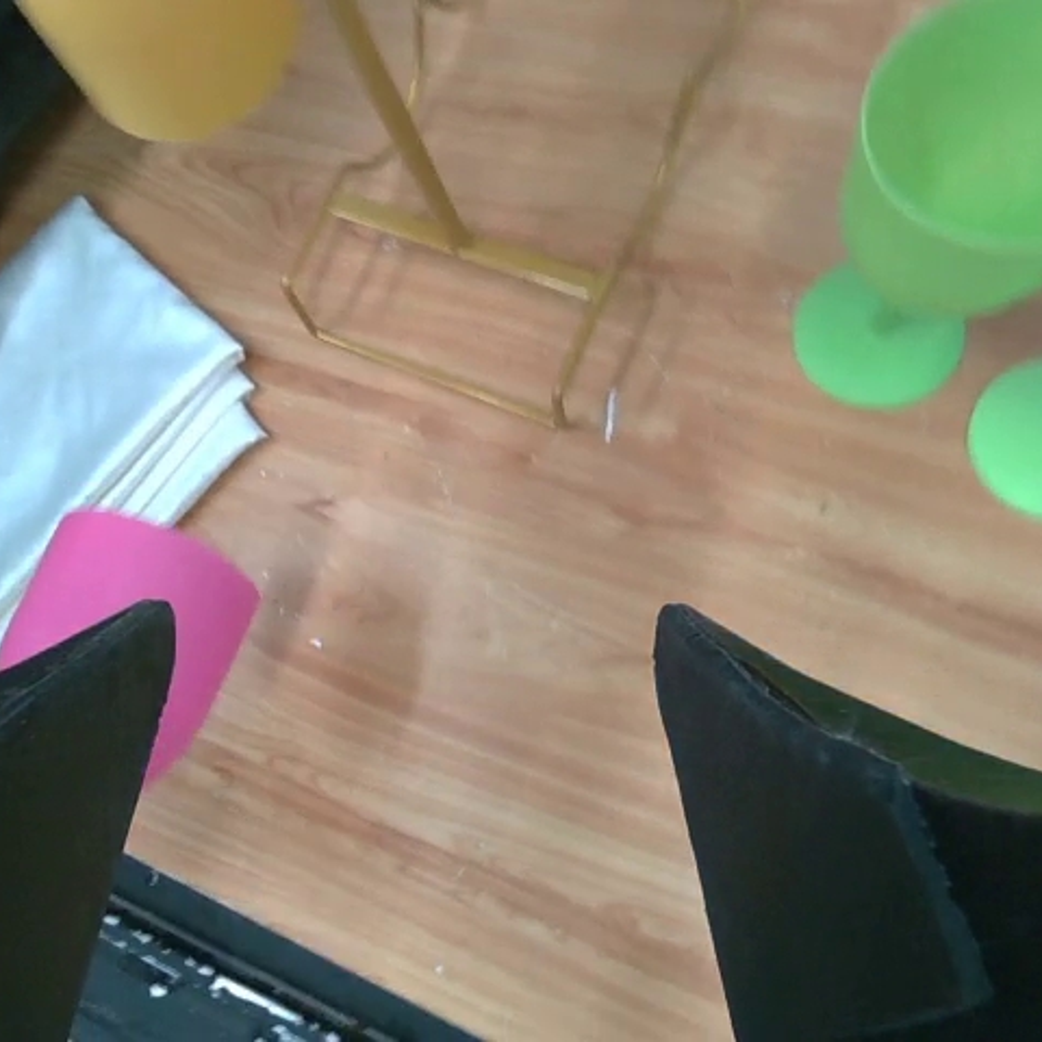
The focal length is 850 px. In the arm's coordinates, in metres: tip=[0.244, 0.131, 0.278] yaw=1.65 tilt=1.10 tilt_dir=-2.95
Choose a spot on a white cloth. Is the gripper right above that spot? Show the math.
White cloth: pixel (79, 385)
Spot straight below the gripper: (552, 674)
Gap right in the image ≈ -0.260 m
Gap up in the image ≈ 0.162 m
Image right, in the arm's axes = (cos(yaw), sin(yaw)) = (cos(1.65), sin(1.65)) = (-0.079, 0.997)
Image up, in the arm's axes = (-sin(yaw), cos(yaw)) = (-0.997, -0.079)
Move = gap right × image right + gap up × image up = -0.260 × (-0.079, 0.997) + 0.162 × (-0.997, -0.079) = (-0.141, -0.272) m
Goal = tip + move = (0.244, 0.131) + (-0.141, -0.272) = (0.103, -0.141) m
Distance to move = √((-0.141)² + (-0.272)²) = 0.306 m
Lined up (within 0.02 m)? 0.306 ≥ 0.02, so no
